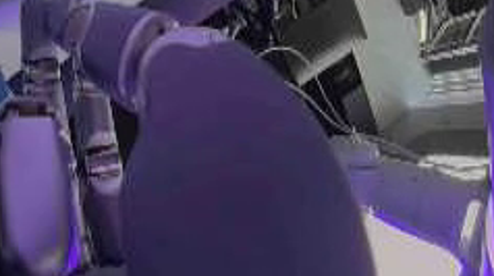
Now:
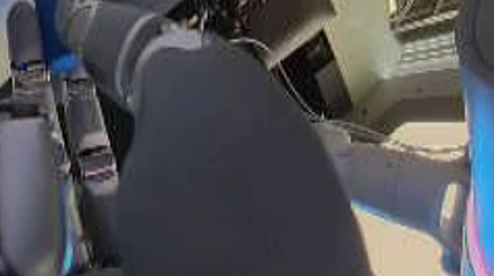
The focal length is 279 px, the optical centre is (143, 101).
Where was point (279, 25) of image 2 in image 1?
[309, 44]
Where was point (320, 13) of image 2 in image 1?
[351, 35]
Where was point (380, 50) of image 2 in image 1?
[409, 79]
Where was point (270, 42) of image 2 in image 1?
[301, 60]
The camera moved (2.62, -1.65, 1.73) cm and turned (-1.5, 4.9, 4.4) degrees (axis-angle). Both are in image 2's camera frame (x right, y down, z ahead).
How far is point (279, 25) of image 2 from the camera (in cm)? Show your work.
Same point in image 1: (309, 44)
Lens distortion: too large to triangulate
Depth by eye: about 133.5 cm
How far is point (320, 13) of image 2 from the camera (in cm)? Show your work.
Same point in image 1: (351, 35)
Lens distortion: too large to triangulate
Depth by eye: about 127.2 cm
